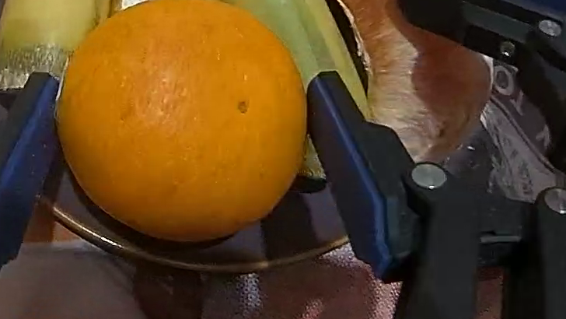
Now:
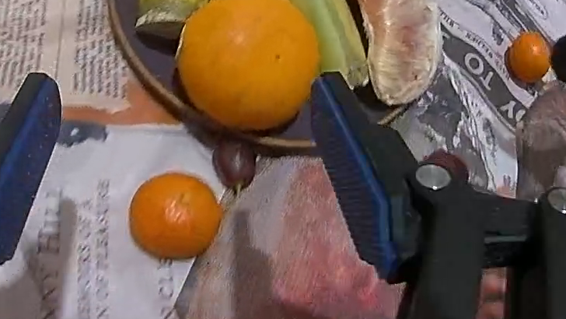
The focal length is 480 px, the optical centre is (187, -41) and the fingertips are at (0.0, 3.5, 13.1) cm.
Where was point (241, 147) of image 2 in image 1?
[172, 277]
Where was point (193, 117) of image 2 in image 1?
[89, 233]
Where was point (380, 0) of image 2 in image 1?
[379, 15]
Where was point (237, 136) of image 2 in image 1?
[163, 263]
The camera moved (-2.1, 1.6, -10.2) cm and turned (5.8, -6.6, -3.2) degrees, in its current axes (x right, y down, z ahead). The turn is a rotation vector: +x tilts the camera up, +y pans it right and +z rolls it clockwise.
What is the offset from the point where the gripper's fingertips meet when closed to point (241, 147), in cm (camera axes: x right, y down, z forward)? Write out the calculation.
Match in image 1: (172, 277)
Lens distortion: too large to triangulate
Estimated depth ~ 20.4 cm
Right of the camera ~ 2.4 cm
Down from the camera ~ 8.5 cm
Offset = (right, down, depth) - fingertips = (2.4, 8.5, 20.4) - (0.0, 3.5, 13.1) = (2.4, 5.0, 7.3) cm
Between the fingers? no
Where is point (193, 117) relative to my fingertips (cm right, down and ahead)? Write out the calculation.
Match in image 1: (89, 233)
Lens distortion: too large to triangulate
Estimated depth ~ 21.2 cm
Right of the camera ~ 0.3 cm
Down from the camera ~ 7.3 cm
Offset = (right, down, depth) - fingertips = (0.3, 7.3, 21.2) - (0.0, 3.5, 13.1) = (0.3, 3.8, 8.1) cm
Between the fingers? no
